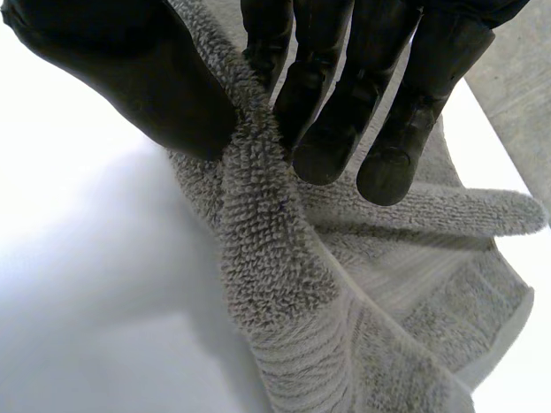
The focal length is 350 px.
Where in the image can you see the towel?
(269, 253)

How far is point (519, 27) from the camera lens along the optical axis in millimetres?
527

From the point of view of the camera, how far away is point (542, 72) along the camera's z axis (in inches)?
19.89

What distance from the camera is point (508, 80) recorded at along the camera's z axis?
0.540 m

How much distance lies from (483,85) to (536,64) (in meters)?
0.073

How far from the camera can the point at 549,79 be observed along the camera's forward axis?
0.499 m

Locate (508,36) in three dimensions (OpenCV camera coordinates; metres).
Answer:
(0.363, -0.265, 0.539)

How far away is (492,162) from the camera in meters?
0.494

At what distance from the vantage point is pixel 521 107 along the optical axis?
0.527 m

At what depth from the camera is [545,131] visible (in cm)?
50.3

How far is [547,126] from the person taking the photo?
1.645 feet

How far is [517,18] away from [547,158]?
0.726 feet

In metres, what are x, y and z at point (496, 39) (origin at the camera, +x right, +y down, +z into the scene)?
(0.353, -0.267, 0.551)

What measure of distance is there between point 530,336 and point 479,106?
1.222 ft
